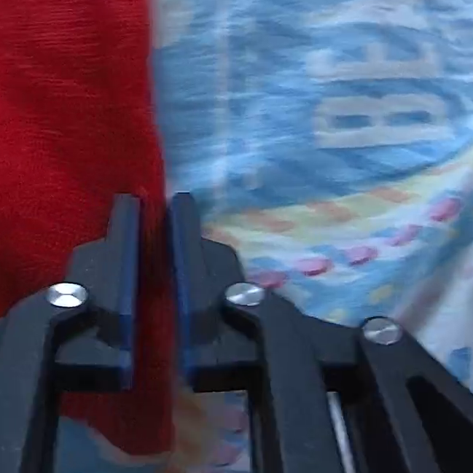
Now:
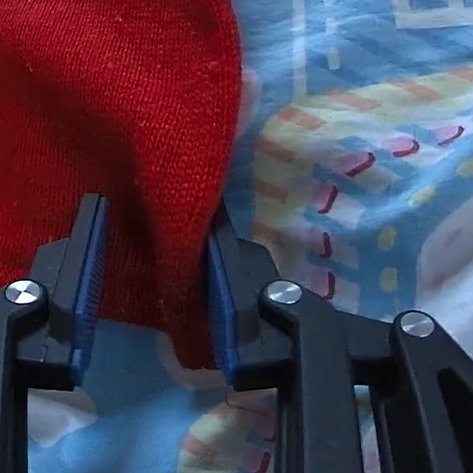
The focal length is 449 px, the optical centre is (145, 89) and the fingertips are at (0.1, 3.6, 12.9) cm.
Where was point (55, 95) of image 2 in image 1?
out of view
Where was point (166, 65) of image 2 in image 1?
[91, 185]
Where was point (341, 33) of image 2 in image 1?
[261, 154]
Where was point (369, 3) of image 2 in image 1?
[291, 122]
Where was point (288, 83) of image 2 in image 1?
[207, 201]
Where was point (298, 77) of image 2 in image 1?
[217, 196]
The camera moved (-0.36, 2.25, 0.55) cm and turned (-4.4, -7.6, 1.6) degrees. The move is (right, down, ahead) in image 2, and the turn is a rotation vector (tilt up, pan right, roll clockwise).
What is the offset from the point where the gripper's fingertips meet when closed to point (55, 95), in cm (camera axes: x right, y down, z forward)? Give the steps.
In image 1: out of view, so can't triangulate
Depth ≈ 13.2 cm
Right of the camera = (x - centre x) · depth / focal length = (55 - 145) · 13.2 / 449 = -2.6 cm
Down from the camera = (y - centre y) · depth / focal length = (95 - 89) · 13.2 / 449 = 0.2 cm
Offset = (right, down, depth) - fingertips = (-2.6, 0.2, 13.2) - (0.1, 3.6, 12.9) = (-2.7, -3.4, 0.3) cm
Would closing now pinch that exact spot? no
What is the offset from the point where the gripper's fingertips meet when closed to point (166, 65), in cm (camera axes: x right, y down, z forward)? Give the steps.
In image 1: (91, 185)
Lens distortion: small
With the camera's turn undone = (91, 185) rotated by (4.4, 7.6, -1.6) degrees = (153, 150)
Parallax in y = 150 - 65 = 85 px
Pixels from centre = 150 - 89 = 61 px
Depth = (focal length · move down - pixels from centre · move ahead) / parallax = (449 · 2.25 - 61 · 0.55) / 85 = (1010.25 - 33.55) / 85 = 976.7 / 85 = 11.5 cm
Right of the camera = (x - centre x) · depth / focal length = (166 - 145) · 11.5 / 449 = 0.5 cm
Down from the camera = (y - centre y) · depth / focal length = (65 - 89) · 11.5 / 449 = -0.6 cm
Offset = (right, down, depth) - fingertips = (0.5, -0.6, 11.5) - (0.1, 3.6, 12.9) = (0.4, -4.2, -1.4) cm
Would closing now pinch that exact spot? no
